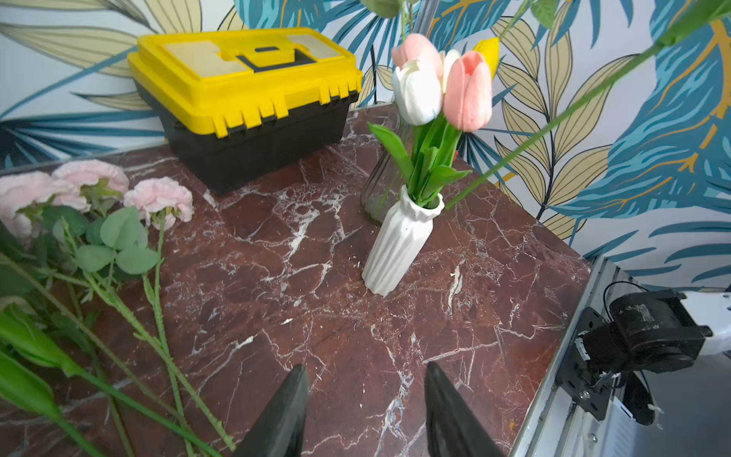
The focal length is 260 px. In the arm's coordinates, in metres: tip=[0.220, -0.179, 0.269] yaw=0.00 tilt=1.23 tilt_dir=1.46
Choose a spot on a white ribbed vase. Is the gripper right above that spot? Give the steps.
White ribbed vase: at (395, 245)
Spot straight below the gripper: (298, 444)
Gap right in the image ~ 0.079 m
Gap up in the image ~ 0.176 m
Image right, in the arm's axes = (cos(yaw), sin(yaw)) = (cos(0.00), sin(0.00)) = (1.000, 0.000)
Image up, in the arm's axes = (-sin(yaw), cos(yaw)) = (0.000, 1.000)
Move = gap right * image right + gap up * image up = 0.079 * (1.000, 0.000) + 0.176 * (0.000, 1.000) = (0.079, 0.176) m
Goal = tip + move = (0.220, -0.179) + (0.079, 0.176) = (0.299, -0.003) m
Distance to move = sqrt(0.079**2 + 0.176**2) = 0.193 m
Lined up (within 0.02 m)? 0.193 >= 0.02, so no
